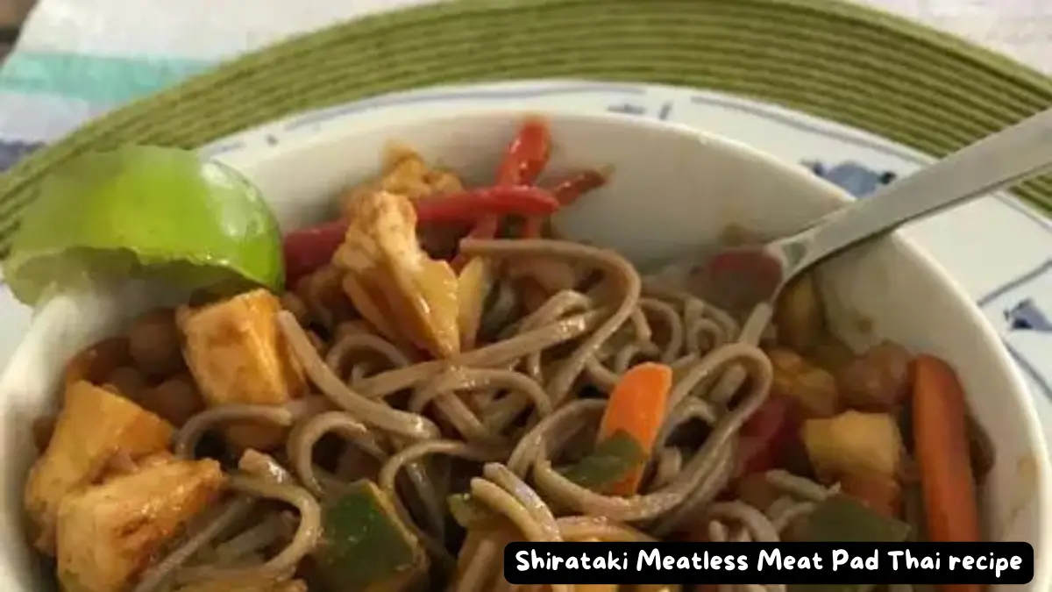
depth reading for the stir-fried vegetable near (427, 213) = 39.6 centimetres
range to the carrot slice near (943, 456) = 36.0 centimetres
depth to the chickpea near (156, 344) = 38.4 centimetres
